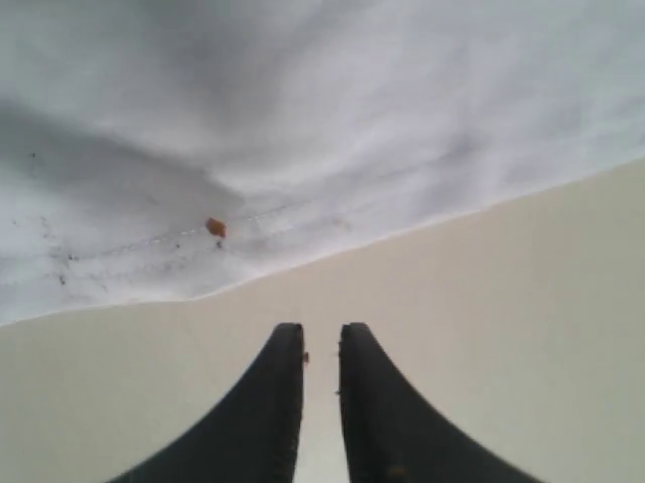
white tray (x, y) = no white tray in this image
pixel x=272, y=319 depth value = 17.4 cm
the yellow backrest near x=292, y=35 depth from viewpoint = yellow backrest not visible
